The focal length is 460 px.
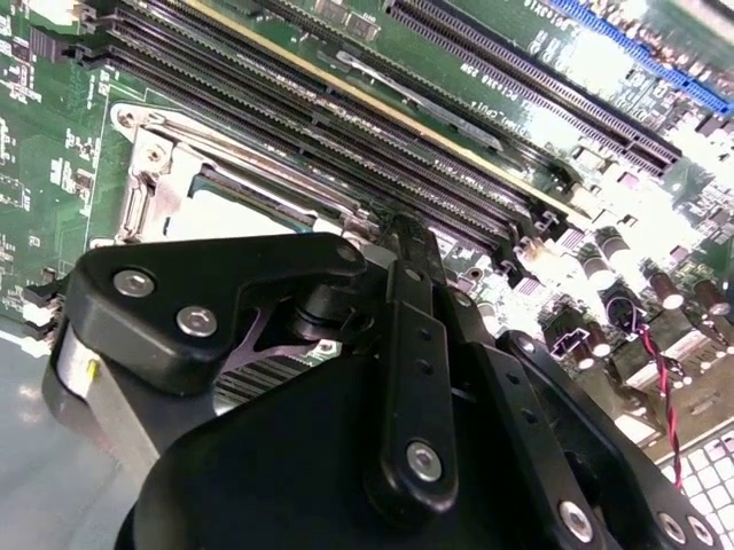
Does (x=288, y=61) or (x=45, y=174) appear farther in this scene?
(x=45, y=174)

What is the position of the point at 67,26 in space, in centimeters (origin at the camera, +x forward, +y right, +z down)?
(11.4, -7.6, -6.2)

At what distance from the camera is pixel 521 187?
13.6cm

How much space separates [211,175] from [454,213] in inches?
3.13

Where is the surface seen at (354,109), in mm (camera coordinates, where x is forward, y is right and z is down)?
(131, -3, -47)

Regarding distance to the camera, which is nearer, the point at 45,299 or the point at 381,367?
the point at 381,367

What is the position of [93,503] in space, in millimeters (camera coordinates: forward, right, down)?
(169, -103, 88)

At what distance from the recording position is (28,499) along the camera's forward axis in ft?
0.529

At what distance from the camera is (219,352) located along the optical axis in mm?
73

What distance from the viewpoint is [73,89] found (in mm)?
138

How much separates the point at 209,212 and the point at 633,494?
13.7cm

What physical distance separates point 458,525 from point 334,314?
5.8 cm

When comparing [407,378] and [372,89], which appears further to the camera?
[372,89]

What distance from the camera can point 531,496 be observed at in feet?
0.221

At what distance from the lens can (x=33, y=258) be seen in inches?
7.05

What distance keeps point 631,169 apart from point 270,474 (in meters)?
0.134

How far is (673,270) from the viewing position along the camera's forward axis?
156 millimetres

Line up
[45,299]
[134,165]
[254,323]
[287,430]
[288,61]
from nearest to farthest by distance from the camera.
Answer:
[287,430]
[254,323]
[288,61]
[134,165]
[45,299]

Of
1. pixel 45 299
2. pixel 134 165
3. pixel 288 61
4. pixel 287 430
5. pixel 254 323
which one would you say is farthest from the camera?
pixel 45 299

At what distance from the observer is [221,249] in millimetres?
95

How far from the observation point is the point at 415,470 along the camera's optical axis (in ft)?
0.205

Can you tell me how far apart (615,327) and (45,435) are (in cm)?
22.5
